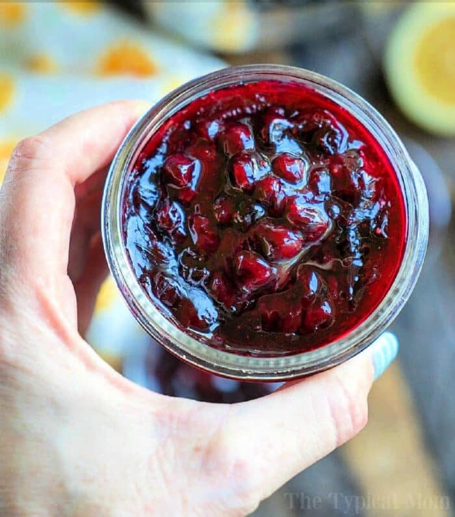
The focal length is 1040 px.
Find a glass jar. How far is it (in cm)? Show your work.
Pixel: (266, 363)
Opposite edges: (104, 238), (427, 228)
Span in pixels = √((427 - 104)² + (238 - 228)²) = 323 px
Real span ≈ 8.0 cm
Distance from the camera = focal length · real span / span in pixels = 1040 · 8.0 / 323 = 25.8 cm
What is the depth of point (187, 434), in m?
0.257
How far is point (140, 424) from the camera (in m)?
0.258
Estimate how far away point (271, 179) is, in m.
0.249
